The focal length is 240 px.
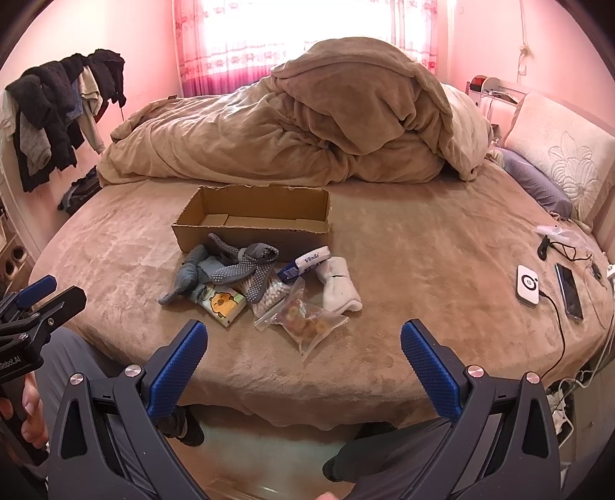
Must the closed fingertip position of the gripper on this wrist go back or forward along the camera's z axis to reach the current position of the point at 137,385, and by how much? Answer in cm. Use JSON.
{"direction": "back", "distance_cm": 6.9}

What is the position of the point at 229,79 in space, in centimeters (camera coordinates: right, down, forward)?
(-89.5, -209.1, 220.4)

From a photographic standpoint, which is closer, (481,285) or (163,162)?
(481,285)

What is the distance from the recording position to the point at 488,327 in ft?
0.90

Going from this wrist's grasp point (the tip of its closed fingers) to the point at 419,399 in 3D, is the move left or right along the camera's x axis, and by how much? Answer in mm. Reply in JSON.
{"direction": "right", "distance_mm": 152}

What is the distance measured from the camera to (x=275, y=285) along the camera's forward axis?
1.022ft

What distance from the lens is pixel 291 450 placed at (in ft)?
1.69

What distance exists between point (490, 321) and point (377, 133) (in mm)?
429

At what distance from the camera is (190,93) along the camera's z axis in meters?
2.31

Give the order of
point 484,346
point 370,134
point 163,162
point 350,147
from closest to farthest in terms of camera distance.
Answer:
point 484,346, point 370,134, point 350,147, point 163,162

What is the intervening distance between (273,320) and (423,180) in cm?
57.9

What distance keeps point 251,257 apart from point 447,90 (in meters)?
0.87

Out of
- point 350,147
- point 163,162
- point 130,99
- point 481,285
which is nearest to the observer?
point 481,285

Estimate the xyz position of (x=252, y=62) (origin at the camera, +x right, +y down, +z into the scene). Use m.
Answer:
(-0.591, -2.207, 2.047)

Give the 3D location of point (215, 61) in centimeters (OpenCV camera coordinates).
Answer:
(-106.7, -230.5, 202.3)

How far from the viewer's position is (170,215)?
1.598 ft

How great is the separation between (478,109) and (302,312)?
1056mm

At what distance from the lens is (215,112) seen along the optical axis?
1.991 feet

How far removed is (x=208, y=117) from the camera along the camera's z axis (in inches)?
22.56

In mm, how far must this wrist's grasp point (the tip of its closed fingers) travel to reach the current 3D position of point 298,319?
165

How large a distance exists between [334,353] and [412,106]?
487 millimetres

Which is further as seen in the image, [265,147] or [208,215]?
[265,147]

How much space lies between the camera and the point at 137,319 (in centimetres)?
30.0

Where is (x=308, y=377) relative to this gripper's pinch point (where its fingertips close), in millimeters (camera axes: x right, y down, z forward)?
(5, 115, 130)

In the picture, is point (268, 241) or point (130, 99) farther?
point (130, 99)

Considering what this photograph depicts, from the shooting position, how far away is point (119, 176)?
679 mm

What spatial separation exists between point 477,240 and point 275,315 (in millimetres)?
442
